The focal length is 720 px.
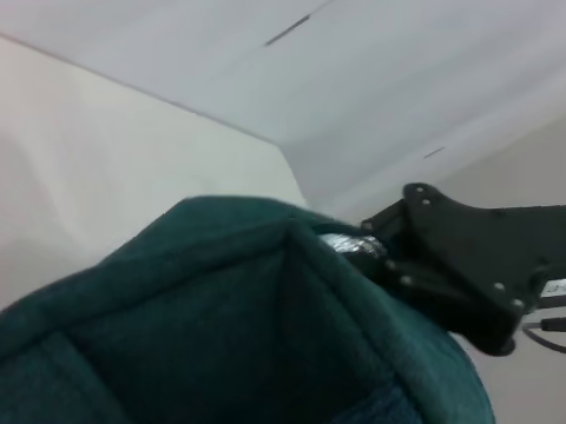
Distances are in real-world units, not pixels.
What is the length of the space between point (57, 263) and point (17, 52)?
0.16 metres

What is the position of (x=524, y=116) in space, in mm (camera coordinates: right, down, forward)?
(419, -167, 1277)

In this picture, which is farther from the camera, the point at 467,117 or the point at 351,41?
the point at 467,117

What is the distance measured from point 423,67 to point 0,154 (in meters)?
0.56

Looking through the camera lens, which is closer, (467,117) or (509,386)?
(467,117)

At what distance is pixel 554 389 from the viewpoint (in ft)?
4.90

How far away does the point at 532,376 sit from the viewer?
1.49 m

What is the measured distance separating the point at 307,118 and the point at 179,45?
293 mm

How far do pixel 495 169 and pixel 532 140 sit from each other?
0.292ft

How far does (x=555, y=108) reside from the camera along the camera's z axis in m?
1.34

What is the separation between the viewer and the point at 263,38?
62.7 cm

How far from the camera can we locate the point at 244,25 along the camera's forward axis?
59.2 cm

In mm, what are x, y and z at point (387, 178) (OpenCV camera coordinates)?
(184, -59, 1275)

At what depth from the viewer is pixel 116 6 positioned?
1.643ft

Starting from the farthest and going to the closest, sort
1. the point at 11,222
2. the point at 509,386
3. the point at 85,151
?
the point at 509,386
the point at 85,151
the point at 11,222

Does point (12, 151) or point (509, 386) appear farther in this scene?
point (509, 386)

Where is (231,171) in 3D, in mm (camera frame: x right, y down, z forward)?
(-54, -43, 755)

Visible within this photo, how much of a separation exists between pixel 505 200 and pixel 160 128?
1.03 meters

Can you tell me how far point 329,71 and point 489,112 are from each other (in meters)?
0.49

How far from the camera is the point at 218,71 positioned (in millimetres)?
654

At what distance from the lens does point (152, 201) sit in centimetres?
55.8

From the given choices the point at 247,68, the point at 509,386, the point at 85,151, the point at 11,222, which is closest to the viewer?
the point at 11,222

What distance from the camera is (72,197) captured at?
46.1 centimetres
